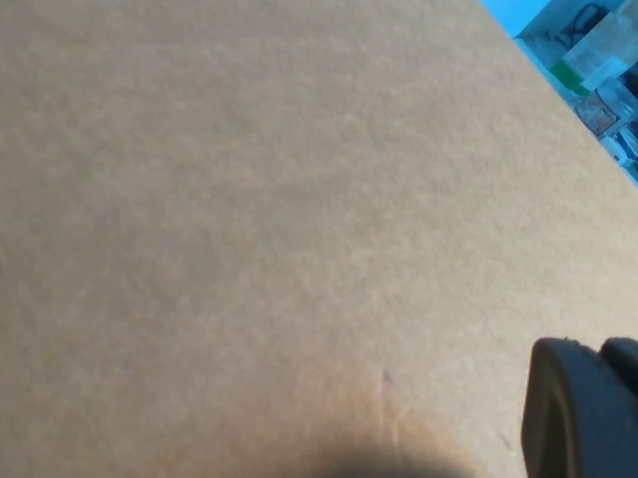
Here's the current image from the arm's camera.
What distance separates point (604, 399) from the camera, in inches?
Around 3.8 inches.

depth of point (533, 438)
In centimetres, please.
I'd estimate 11.3 centimetres.

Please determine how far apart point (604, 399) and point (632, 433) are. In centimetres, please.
It comes to 0.8 centimetres.

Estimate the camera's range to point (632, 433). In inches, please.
That's 3.5 inches.

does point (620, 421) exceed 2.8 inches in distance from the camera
yes

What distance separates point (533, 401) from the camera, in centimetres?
11.5 centimetres, roughly.

